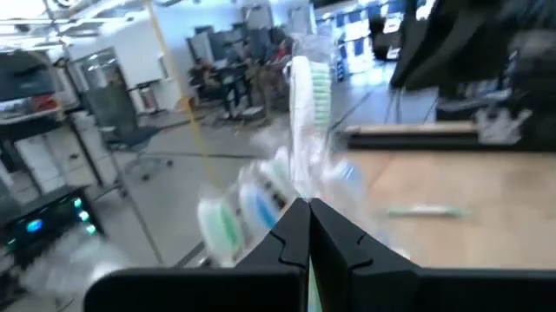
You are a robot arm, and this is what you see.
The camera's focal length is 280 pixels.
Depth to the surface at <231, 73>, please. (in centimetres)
The surface at <231, 73> sits about 460 centimeters away.
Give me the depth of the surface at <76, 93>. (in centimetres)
Its depth is about 241 centimeters.
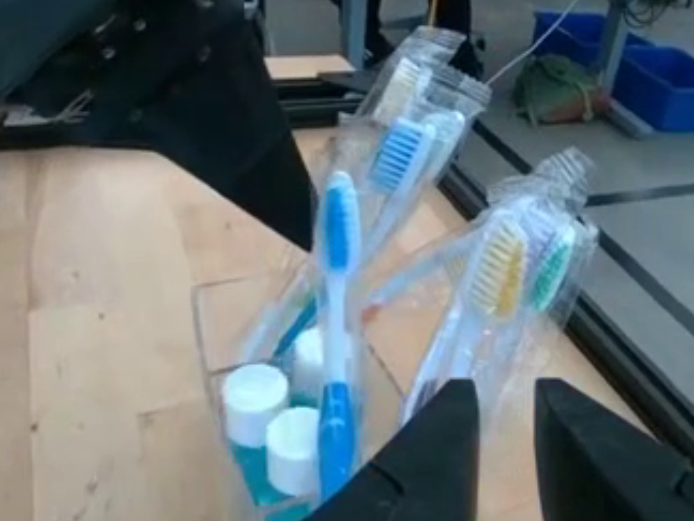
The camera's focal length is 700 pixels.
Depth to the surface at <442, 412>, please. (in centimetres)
The surface at <442, 412> sits about 9 centimeters away.
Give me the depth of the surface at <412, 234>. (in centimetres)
Its depth is about 51 centimeters.
